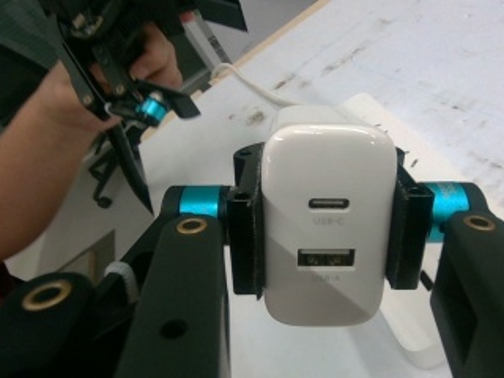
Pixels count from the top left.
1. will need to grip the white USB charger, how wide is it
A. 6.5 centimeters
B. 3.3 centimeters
B. 3.3 centimeters
